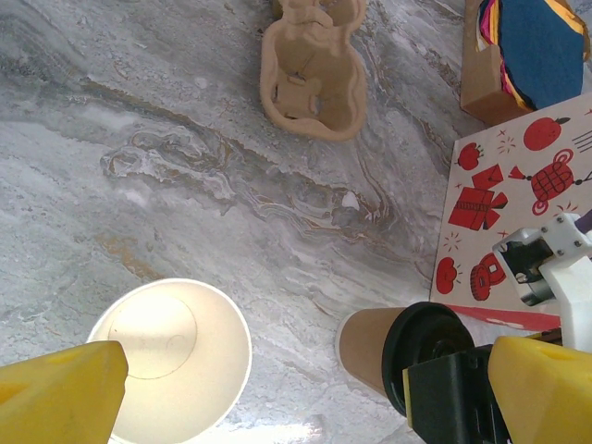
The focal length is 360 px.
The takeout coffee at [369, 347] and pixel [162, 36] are 31 centimetres apart.
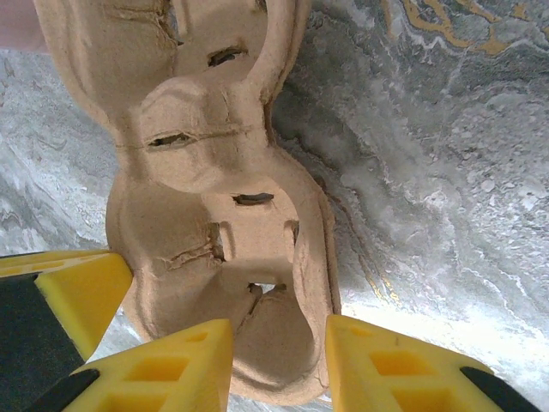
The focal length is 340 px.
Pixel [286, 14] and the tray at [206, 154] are 5 centimetres apart.
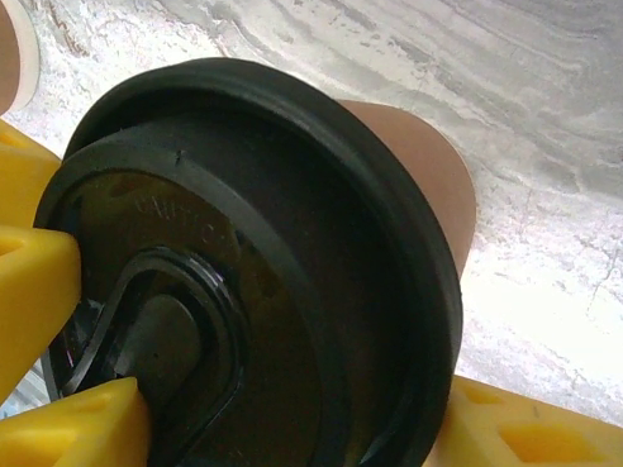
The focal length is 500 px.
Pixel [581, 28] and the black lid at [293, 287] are 11 centimetres apart.
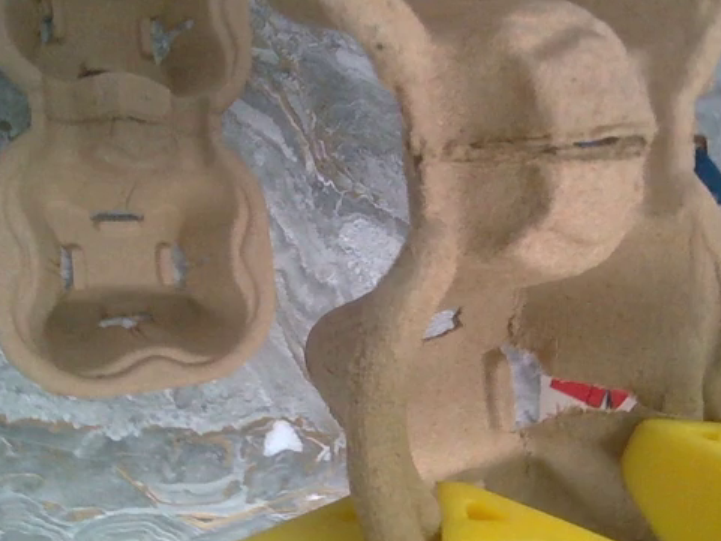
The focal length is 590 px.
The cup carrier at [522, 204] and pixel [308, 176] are 26 centimetres apart.
